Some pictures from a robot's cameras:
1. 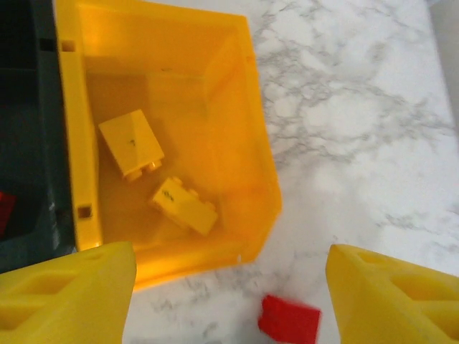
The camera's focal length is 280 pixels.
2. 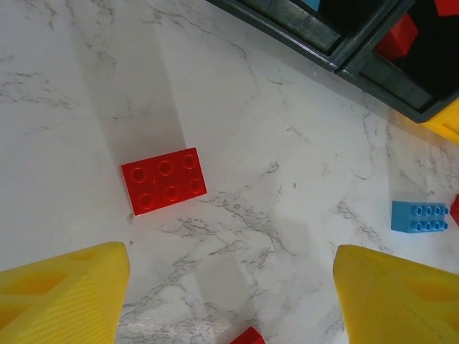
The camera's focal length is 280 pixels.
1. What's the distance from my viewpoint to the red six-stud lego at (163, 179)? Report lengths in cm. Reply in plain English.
It's about 17.2 centimetres away.
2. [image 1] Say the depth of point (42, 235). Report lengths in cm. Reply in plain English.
That's 19.4 centimetres.
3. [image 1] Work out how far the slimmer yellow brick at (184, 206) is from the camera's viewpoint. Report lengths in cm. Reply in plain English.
20.5 centimetres, roughly.
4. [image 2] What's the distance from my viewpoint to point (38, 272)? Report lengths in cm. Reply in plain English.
The depth is 7.1 centimetres.
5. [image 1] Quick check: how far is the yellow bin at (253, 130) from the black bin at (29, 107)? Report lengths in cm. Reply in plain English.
approx 16.4 centimetres
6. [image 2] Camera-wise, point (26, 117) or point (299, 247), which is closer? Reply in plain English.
Point (26, 117) is nearer the lens.
